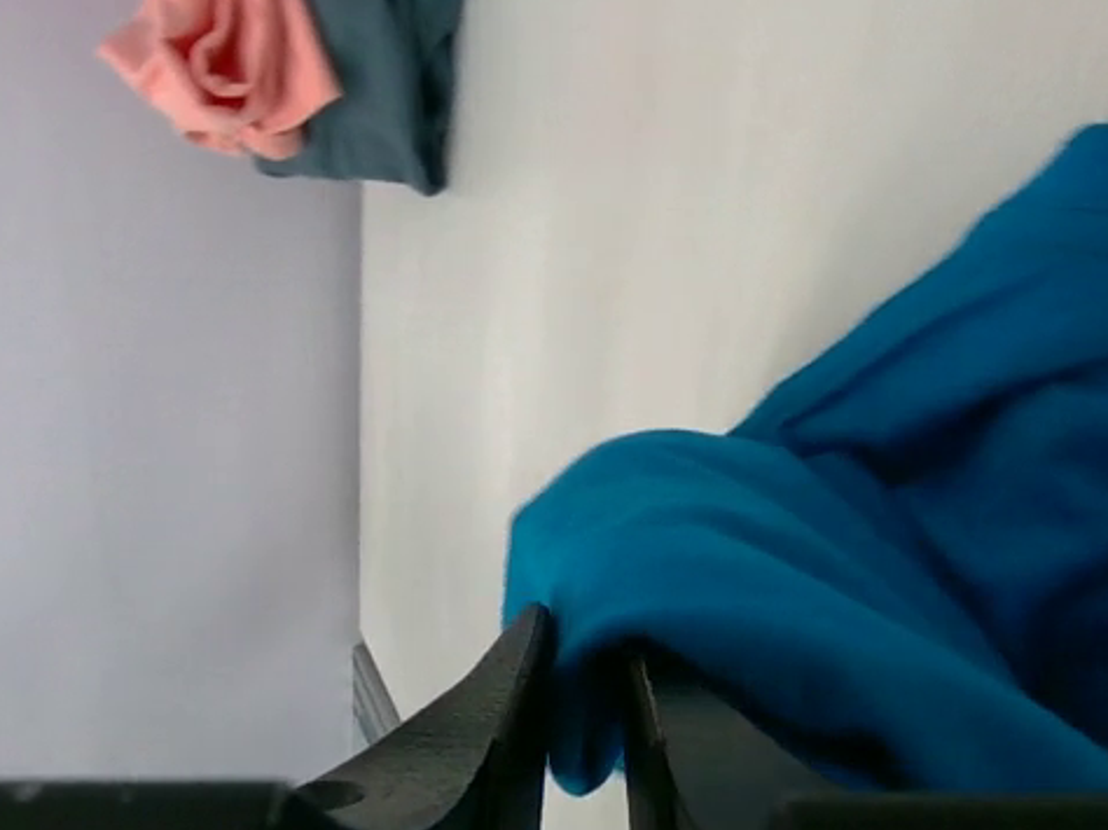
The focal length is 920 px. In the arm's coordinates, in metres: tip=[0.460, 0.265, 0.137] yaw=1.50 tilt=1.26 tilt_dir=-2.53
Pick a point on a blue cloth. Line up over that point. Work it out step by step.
Blue cloth: pixel (1015, 543)
Spot straight below the gripper: (1083, 565)
Gap right in the image ≈ 0.016 m, ignoring height (the point only appears left of the landing spot because of the viewpoint)
Gap up in the image ≈ 0.008 m
Image right, in the arm's axes = (cos(yaw), sin(yaw)) = (cos(1.50), sin(1.50)) = (0.071, 0.997)
Image up, in the arm's axes = (-sin(yaw), cos(yaw)) = (-0.997, 0.071)
Move = gap right × image right + gap up × image up = 0.016 × (0.071, 0.997) + 0.008 × (-0.997, 0.071) = (-0.007, 0.017) m
Target = tip + move = (0.460, 0.265) + (-0.007, 0.017) = (0.453, 0.282) m
Distance to move = √((-0.007)² + 0.017²) = 0.018 m
Lined up before moving (within 0.02 m)? 0.018 < 0.02, so yes
